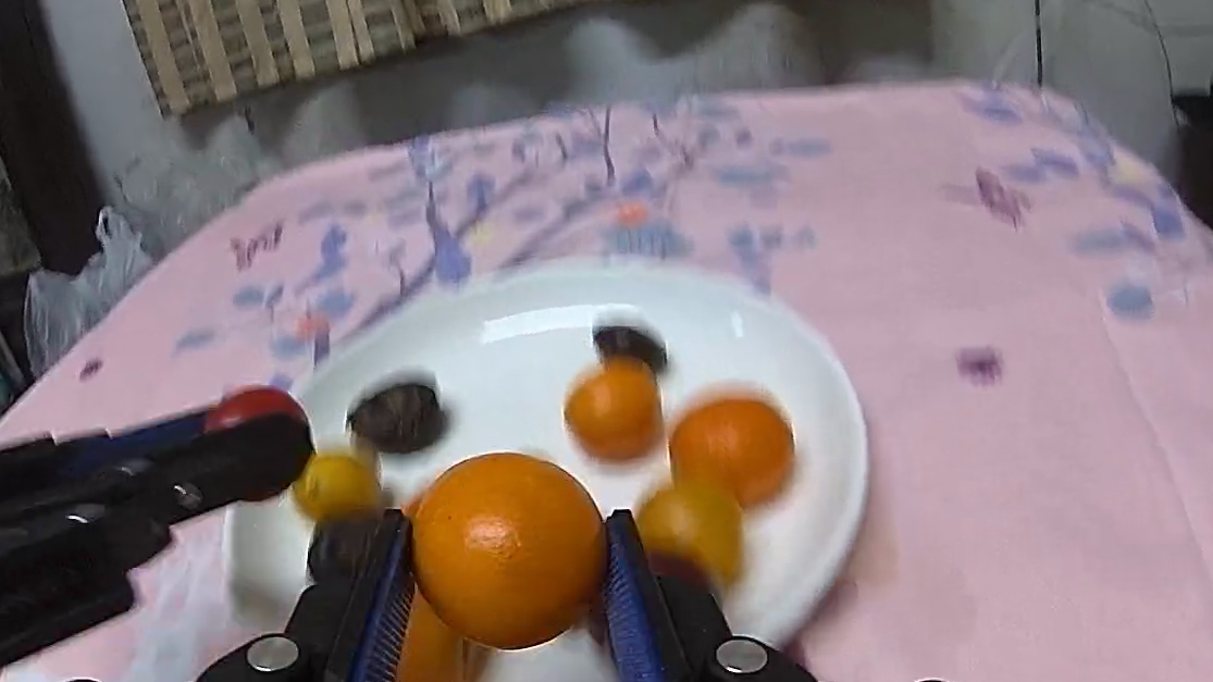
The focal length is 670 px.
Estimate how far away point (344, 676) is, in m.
0.07
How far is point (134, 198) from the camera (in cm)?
135.4
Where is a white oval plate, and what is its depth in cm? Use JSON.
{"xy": [502, 343], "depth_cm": 34.7}
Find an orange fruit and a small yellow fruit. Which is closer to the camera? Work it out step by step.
Orange fruit: at (507, 534), depth ≈ 10.2 cm
Small yellow fruit: at (338, 485), depth ≈ 24.7 cm
Compare the depths: 10.2 < 24.7
Closer to the camera: orange fruit
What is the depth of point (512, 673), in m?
0.20
